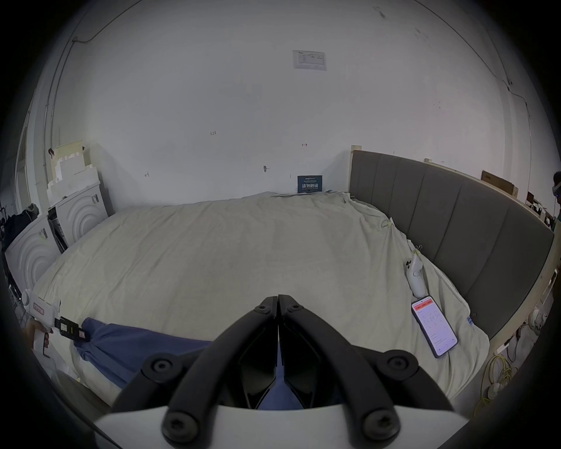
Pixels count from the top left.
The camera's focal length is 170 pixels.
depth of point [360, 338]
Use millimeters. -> 261
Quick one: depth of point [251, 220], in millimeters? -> 728
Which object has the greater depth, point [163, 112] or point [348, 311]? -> point [163, 112]
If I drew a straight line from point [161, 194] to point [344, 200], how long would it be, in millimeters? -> 1337
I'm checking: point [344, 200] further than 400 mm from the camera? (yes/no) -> yes
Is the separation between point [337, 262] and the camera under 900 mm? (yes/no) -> yes
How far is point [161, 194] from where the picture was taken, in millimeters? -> 1101
